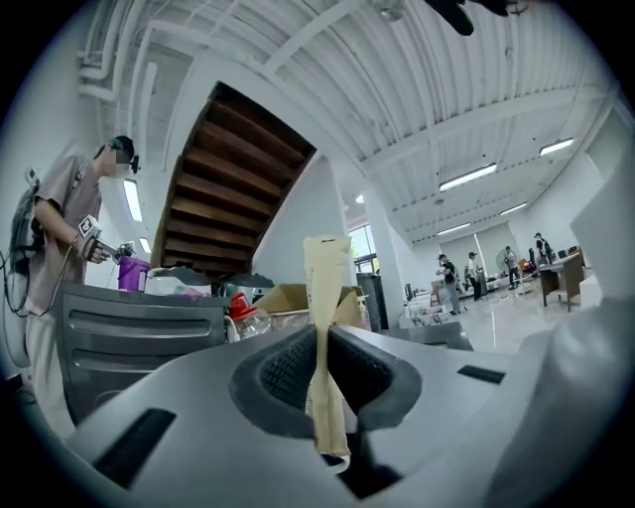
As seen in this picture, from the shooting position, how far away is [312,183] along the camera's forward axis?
1721 millimetres

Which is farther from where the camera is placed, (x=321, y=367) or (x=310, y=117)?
(x=310, y=117)

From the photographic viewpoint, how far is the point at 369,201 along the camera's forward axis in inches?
86.26

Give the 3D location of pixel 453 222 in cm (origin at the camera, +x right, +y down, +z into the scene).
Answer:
(432.5, -94.1, 385.7)

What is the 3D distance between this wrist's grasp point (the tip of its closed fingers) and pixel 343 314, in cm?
53.8

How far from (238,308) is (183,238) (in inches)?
67.54

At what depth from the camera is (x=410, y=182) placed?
96.64 inches

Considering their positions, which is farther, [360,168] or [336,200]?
[360,168]

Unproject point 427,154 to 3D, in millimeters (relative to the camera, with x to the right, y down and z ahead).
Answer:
(1668, -1525, 1798)

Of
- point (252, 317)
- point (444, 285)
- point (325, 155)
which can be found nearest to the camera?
point (252, 317)

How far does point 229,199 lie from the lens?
1469mm

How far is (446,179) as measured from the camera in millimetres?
2301

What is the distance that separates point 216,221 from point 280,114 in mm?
1338

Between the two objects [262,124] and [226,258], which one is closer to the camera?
[262,124]

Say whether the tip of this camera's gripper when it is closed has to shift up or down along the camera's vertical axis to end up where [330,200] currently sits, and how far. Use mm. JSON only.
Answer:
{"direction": "up", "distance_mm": 583}

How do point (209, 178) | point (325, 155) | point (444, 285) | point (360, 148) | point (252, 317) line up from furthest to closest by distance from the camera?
point (444, 285) → point (360, 148) → point (325, 155) → point (209, 178) → point (252, 317)

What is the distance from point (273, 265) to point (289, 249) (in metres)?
0.35

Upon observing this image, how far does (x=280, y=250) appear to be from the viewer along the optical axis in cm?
185.9

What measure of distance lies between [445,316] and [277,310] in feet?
4.63

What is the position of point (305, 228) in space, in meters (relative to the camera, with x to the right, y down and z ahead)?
(-0.168, -0.258, 1.652)

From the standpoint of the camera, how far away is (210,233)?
1.60m

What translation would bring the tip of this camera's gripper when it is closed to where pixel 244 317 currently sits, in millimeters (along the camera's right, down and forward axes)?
(-289, 190, 387)

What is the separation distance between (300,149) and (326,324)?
1.97 meters

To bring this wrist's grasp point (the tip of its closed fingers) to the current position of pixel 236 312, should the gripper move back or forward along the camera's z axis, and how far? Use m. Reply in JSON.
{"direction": "forward", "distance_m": 0.385}

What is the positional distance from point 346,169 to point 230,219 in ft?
5.28

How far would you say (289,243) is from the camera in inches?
70.04

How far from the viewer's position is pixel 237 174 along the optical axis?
1367 mm
